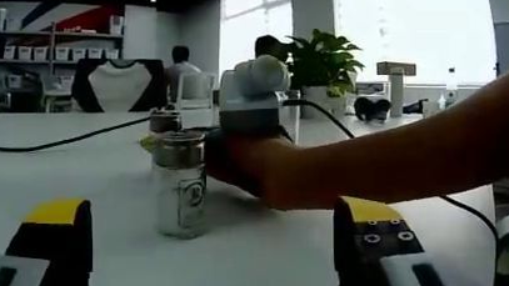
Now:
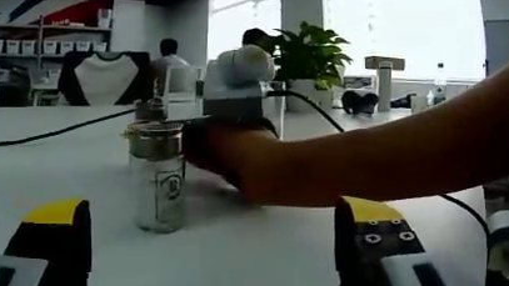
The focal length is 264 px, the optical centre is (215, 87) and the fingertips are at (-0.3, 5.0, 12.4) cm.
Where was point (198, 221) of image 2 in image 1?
[218, 228]
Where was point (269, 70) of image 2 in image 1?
[284, 80]
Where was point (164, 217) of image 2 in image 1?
[187, 223]
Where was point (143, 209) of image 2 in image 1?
[164, 215]
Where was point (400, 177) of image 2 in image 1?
[409, 180]
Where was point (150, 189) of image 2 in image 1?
[173, 196]
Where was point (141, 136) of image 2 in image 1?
[165, 146]
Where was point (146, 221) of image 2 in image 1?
[168, 227]
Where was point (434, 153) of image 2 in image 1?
[445, 158]
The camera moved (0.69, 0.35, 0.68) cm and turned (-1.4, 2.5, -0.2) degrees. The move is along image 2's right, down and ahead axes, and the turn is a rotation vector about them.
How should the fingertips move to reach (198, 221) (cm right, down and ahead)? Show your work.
Same point in image 1: (218, 228)
Lens distortion: too large to triangulate
Depth ≈ 21.2 cm
Right of the camera ≈ -1.5 cm
Down from the camera ≈ 11.9 cm
From the fingertips = (right, down, depth) − fingertips = (-1.5, 11.9, 21.2) − (-0.3, 5.0, 12.4) = (-1.2, 6.9, 8.8) cm
If I closed now, would that point be between the fingertips? no
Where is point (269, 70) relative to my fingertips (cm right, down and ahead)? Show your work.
Same point in image 1: (284, 80)
Lens distortion: small
Corrected for the turn = (284, 80) rotated by (1.4, -2.5, 0.2) degrees = (272, 74)
Parallax in y = 74 − 70 = 4 px, too small to triangulate
Depth ≈ 25.9 cm
Right of the camera = (x − centre x) × depth ÷ focal length = (269 − 215) × 25.9 ÷ 264 = 5.3 cm
Down from the camera = (y − centre y) × depth ÷ focal length = (70 − 87) × 25.9 ÷ 264 = -1.7 cm
From the fingertips = (right, down, depth) − fingertips = (5.3, -1.7, 25.9) − (-0.3, 5.0, 12.4) = (5.6, -6.7, 13.5) cm
If I closed now, would that point be between the fingertips? no
